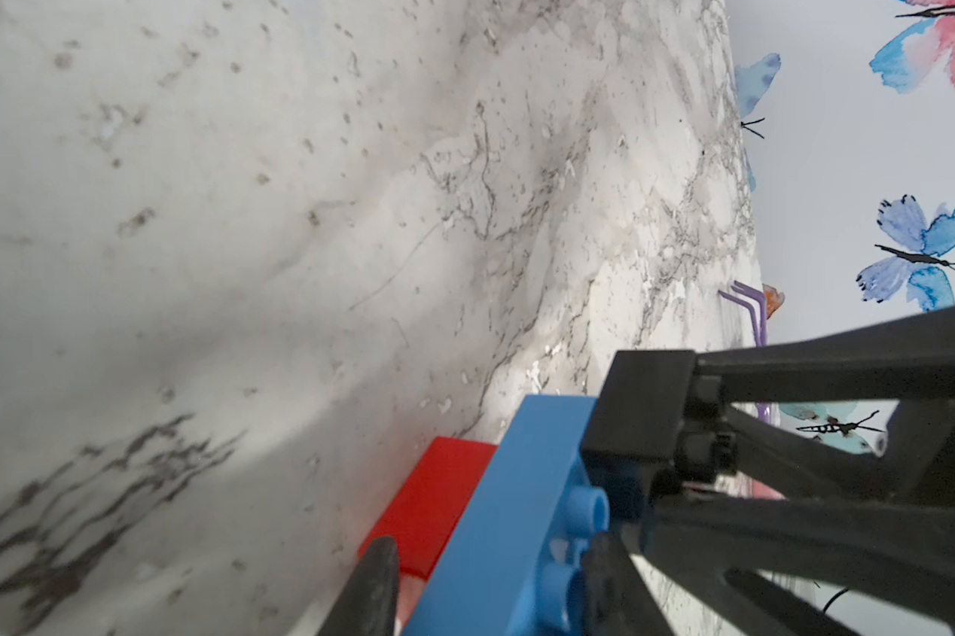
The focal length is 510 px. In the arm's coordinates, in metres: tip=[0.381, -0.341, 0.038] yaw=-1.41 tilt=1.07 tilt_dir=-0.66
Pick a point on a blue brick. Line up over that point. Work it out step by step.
Blue brick: pixel (533, 457)
Where the gripper would land: (445, 545)
Gap right in the image: about 0.010 m
Gap up in the image: about 0.016 m
Image right, in the arm's axes = (cos(yaw), sin(yaw)) = (cos(-1.41), sin(-1.41)) = (0.160, -0.987)
Image up, in the arm's axes = (-sin(yaw), cos(yaw)) = (0.987, 0.160)
Move = gap right * image right + gap up * image up = 0.010 * (0.160, -0.987) + 0.016 * (0.987, 0.160) = (0.017, -0.007) m
Target = tip + move = (0.381, -0.341) + (0.017, -0.007) = (0.398, -0.348) m
Distance to move = sqrt(0.017^2 + (-0.007)^2) = 0.018 m
Lined up before moving (within 0.02 m)? 0.018 < 0.02, so yes
